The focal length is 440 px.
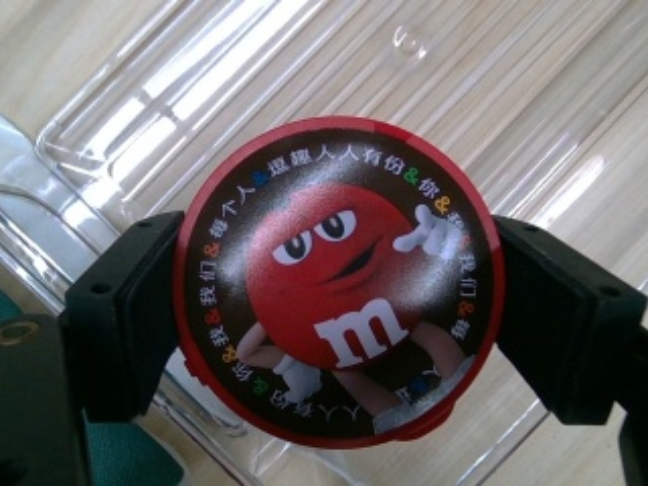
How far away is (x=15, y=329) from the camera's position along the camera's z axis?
0.066 metres

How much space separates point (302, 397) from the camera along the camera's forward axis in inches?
2.93

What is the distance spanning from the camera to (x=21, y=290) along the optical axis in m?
0.155

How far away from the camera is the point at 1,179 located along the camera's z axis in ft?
0.513

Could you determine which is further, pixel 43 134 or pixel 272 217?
pixel 43 134

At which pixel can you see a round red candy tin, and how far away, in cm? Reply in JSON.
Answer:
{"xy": [339, 278], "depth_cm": 7.4}

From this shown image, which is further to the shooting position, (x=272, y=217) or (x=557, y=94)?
(x=557, y=94)

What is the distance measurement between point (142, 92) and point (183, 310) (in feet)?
0.389

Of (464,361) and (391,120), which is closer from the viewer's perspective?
(464,361)

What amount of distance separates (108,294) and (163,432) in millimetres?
115

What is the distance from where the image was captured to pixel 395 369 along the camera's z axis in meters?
0.075

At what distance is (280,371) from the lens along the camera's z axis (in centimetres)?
7.4

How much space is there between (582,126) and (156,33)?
168mm

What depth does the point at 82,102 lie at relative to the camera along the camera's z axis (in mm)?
161

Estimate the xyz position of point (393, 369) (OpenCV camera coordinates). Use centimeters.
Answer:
(1.2, 2.1, 7.5)

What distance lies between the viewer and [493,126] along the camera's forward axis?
17.3cm

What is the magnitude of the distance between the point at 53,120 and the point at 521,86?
179 mm

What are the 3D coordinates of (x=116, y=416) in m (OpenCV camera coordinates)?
(-0.034, 0.029, 0.071)
